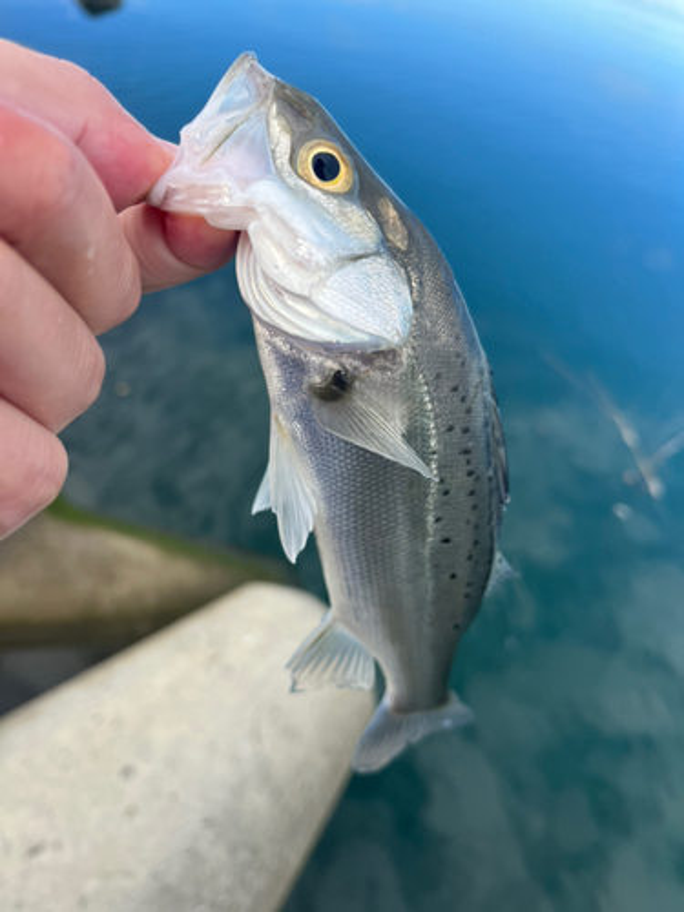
### Verify: width of the fish located at column 356, row 398 > 0.099 m? Format: JSON
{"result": false}

### What's the distance to the fish located at column 356, row 398 from the camera position in metres? Format: JSON
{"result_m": 0.110}

